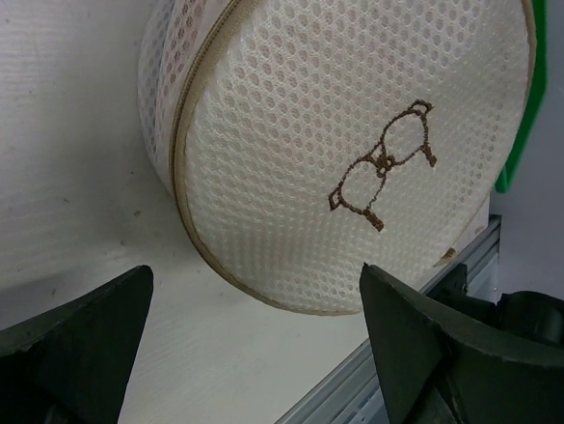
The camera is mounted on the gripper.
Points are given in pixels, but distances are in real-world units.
* **straight-line distance the spot at (x=369, y=177) to the spot at (x=401, y=399):** 0.082 m.
* **the spot at (x=247, y=372) depth beyond the spot at (x=401, y=399):** 0.153 m.
* **distance from the spot at (x=247, y=372) to the spot at (x=19, y=339):** 0.201 m.
